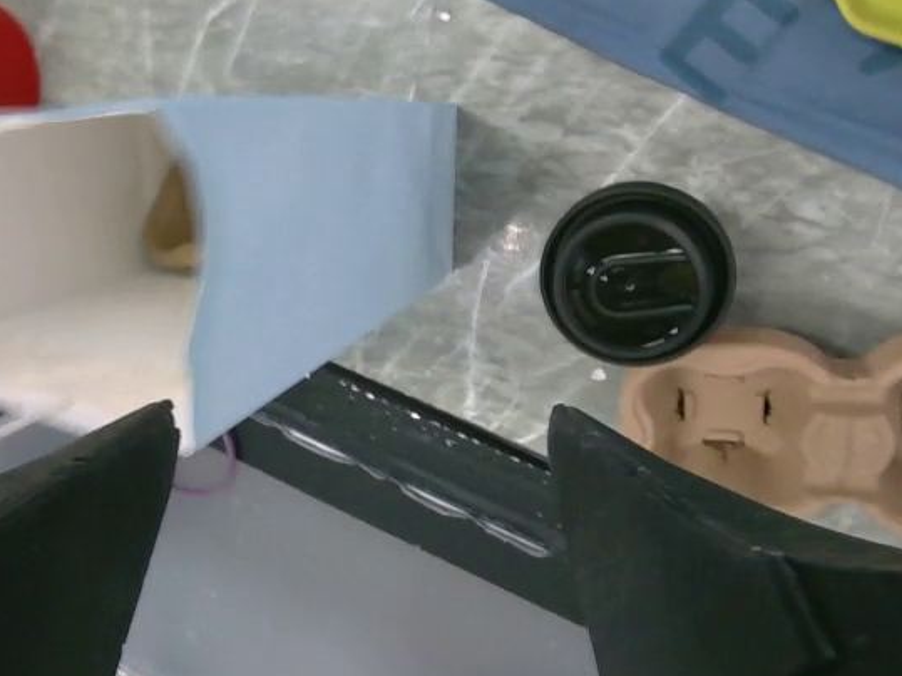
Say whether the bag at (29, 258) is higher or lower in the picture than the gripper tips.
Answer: higher
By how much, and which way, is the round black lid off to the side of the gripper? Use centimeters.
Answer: right: 12.0
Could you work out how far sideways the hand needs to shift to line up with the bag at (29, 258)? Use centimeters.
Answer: left: 19.0
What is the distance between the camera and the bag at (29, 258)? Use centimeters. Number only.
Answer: 35.9
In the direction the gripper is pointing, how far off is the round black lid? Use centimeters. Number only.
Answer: 13.7
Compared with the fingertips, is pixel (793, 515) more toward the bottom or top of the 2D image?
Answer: bottom
